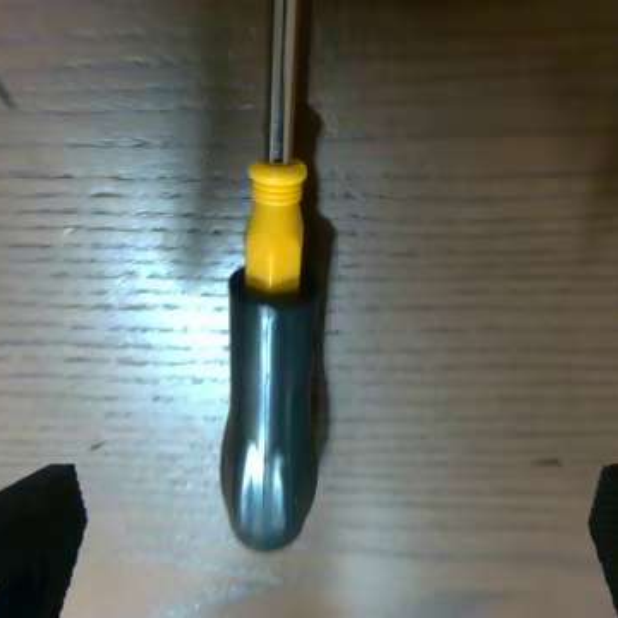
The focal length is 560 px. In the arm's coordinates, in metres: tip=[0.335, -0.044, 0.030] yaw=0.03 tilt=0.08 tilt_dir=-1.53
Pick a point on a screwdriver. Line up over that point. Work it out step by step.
Screwdriver: at (266, 455)
Going straight down, the gripper lands at: (333, 366)
Gap right in the image ≈ -0.014 m
Gap up in the image ≈ -0.013 m
Image right, in the arm's axes = (cos(yaw), sin(yaw)) = (cos(0.03), sin(0.03)) = (1.000, 0.030)
Image up, in the arm's axes = (-sin(yaw), cos(yaw)) = (-0.030, 1.000)
Move = gap right * image right + gap up * image up = -0.014 * (1.000, 0.030) + (-0.013) * (-0.030, 1.000) = (-0.014, -0.013) m
Target = tip + move = (0.335, -0.044) + (-0.014, -0.013) = (0.321, -0.057) m
Distance to move = sqrt((-0.014)^2 + (-0.013)^2) = 0.019 m
Lined up before the move (within 0.02 m)? 0.019 < 0.02, so yes
